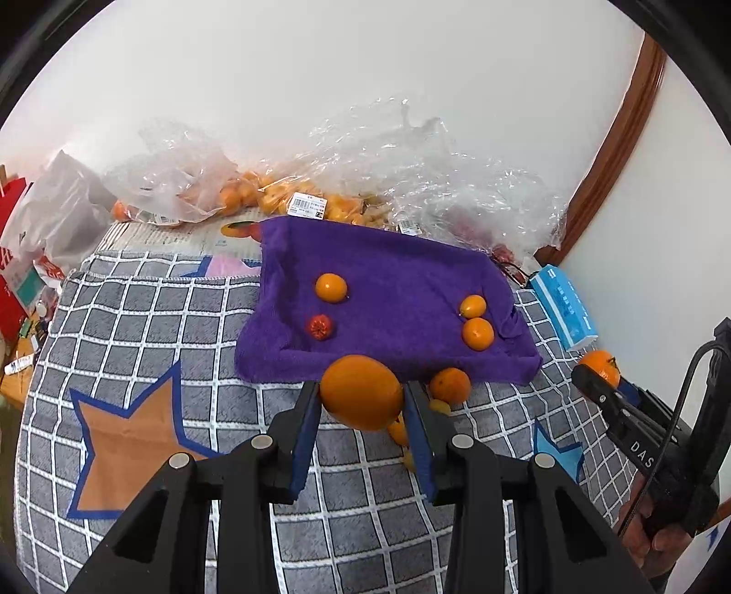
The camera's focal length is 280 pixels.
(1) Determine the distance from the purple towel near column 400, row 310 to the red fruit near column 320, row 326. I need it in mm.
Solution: The vector from the purple towel near column 400, row 310 to the red fruit near column 320, row 326 has a length of 114 mm.
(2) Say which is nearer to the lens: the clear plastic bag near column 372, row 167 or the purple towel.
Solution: From the camera's viewpoint, the closer of the clear plastic bag near column 372, row 167 and the purple towel is the purple towel.
